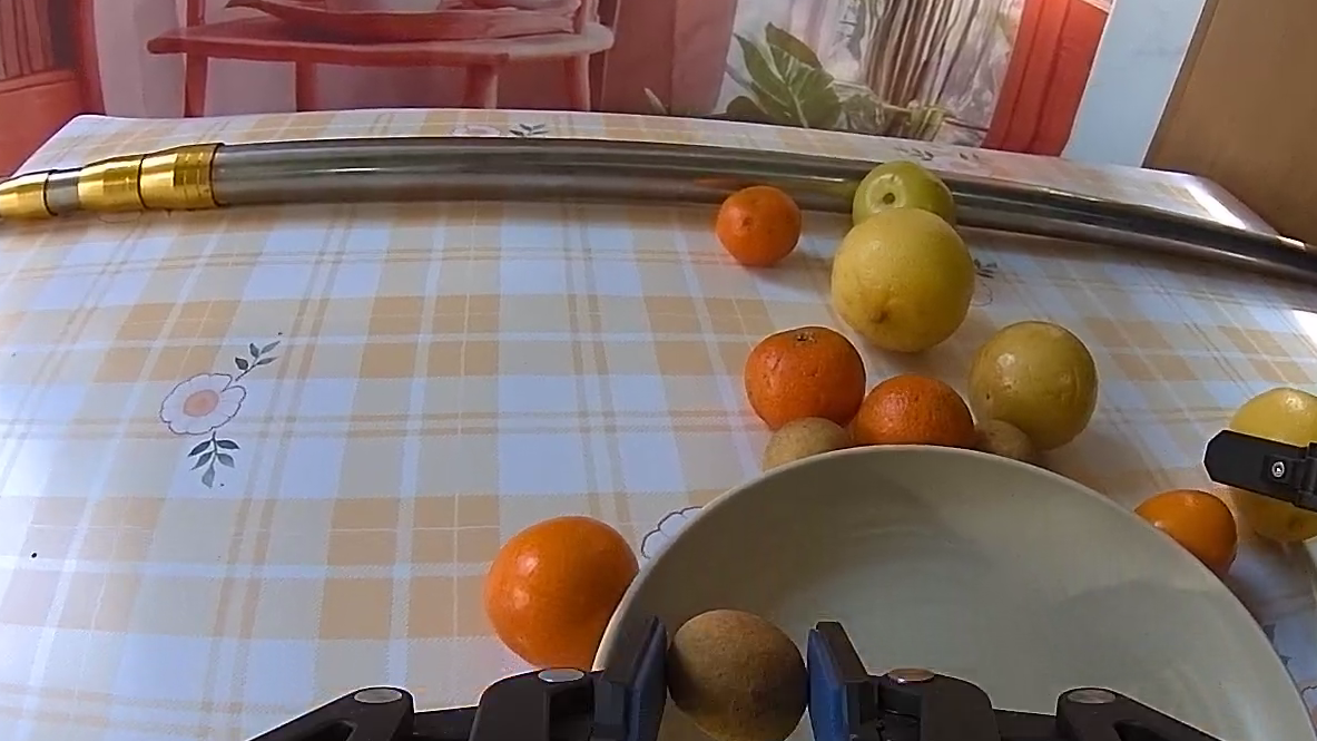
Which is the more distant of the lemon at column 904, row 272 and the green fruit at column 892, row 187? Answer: The green fruit.
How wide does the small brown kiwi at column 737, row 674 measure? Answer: 1 in.
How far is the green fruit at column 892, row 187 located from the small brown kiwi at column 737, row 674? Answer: 11 in.
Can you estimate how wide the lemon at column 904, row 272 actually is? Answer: 2 in.
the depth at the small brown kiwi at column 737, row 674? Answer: 5 in.
